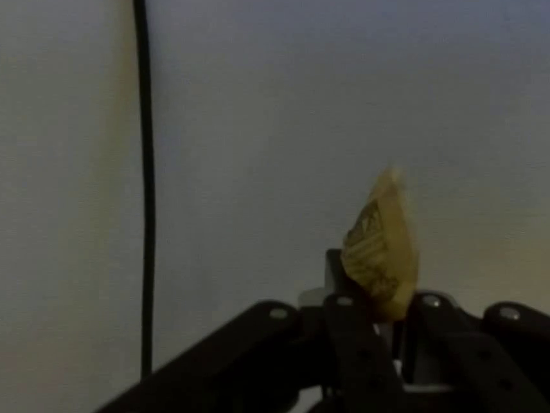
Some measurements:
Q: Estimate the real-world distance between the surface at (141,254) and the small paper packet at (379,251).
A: 17.3 cm
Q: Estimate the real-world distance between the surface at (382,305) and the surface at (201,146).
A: 15.1 cm
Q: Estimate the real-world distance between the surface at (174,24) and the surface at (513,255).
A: 21.2 cm
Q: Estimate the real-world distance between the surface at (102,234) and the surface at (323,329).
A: 19.4 cm
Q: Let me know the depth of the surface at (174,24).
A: 24.6 cm
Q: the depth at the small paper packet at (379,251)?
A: 14.2 cm
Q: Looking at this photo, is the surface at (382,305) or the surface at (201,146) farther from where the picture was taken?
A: The surface at (201,146)
